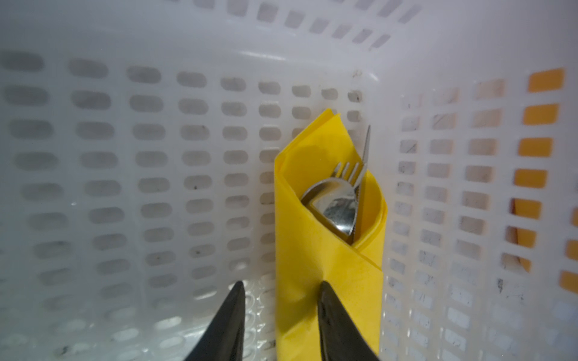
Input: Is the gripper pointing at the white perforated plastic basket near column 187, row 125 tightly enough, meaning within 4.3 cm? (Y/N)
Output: N
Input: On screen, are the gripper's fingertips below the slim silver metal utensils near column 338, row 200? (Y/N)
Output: Y
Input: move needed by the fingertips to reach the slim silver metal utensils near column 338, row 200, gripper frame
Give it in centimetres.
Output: Right 2.6 cm / up 3.7 cm / forward 1.8 cm
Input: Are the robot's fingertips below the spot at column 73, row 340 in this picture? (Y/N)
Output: N
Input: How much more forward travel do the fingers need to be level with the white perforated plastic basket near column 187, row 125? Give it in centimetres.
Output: ~2.5 cm
